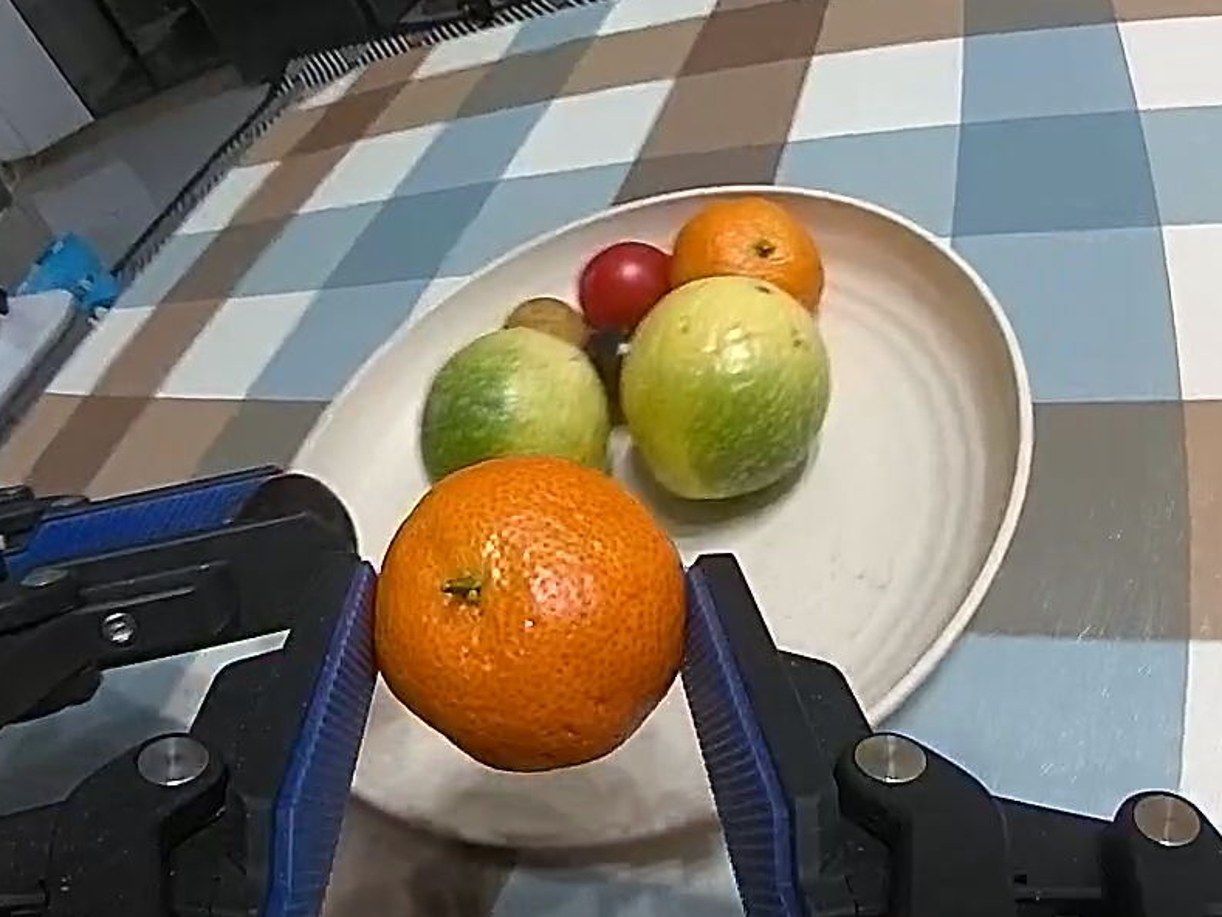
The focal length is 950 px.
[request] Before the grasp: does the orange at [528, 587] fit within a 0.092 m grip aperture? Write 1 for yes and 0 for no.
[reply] 1
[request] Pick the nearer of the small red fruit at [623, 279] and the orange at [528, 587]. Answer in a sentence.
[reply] Of the orange at [528, 587] and the small red fruit at [623, 279], the one nearer the lens is the orange.
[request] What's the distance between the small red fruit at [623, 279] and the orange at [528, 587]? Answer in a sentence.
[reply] The distance of the small red fruit at [623, 279] from the orange at [528, 587] is about 0.16 m.
